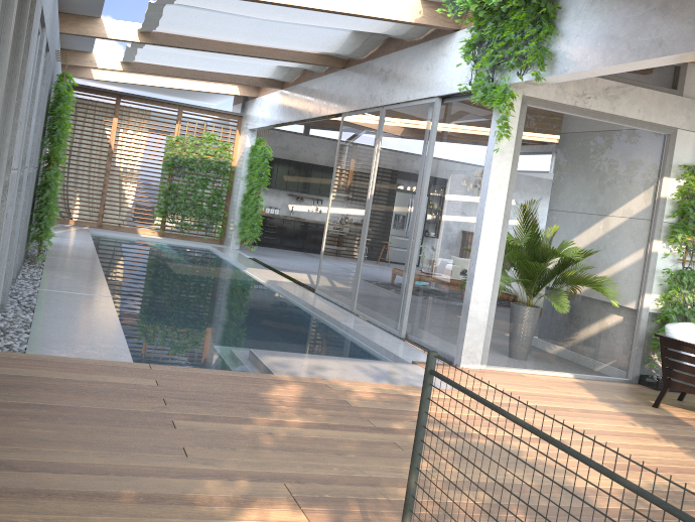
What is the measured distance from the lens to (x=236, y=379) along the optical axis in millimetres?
6491

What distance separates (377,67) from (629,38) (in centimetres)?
587

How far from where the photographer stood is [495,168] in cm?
840

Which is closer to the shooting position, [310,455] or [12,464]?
[12,464]

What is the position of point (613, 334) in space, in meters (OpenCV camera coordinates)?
(2.71, 0.74, 9.05)

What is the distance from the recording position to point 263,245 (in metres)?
22.8

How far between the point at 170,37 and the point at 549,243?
674 cm

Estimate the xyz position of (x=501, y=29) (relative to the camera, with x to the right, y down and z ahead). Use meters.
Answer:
(1.44, -2.17, 8.25)

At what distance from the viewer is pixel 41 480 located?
3.91m

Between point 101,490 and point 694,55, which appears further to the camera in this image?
point 694,55

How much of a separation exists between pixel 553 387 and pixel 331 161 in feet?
52.9

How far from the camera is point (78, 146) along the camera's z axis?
2018 centimetres

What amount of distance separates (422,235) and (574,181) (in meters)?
1.97

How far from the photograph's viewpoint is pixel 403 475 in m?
4.75

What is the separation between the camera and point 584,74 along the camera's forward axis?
715cm

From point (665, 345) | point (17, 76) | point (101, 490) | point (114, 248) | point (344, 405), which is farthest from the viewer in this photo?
point (114, 248)

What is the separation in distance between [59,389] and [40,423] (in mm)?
766

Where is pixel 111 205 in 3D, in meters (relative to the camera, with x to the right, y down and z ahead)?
(-5.38, -1.28, 20.52)

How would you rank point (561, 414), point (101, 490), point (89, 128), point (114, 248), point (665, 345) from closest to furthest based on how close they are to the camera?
point (101, 490), point (561, 414), point (665, 345), point (114, 248), point (89, 128)

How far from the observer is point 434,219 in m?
9.76

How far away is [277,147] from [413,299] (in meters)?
13.8

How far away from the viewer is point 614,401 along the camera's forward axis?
25.9 ft

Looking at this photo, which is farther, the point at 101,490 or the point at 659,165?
the point at 659,165
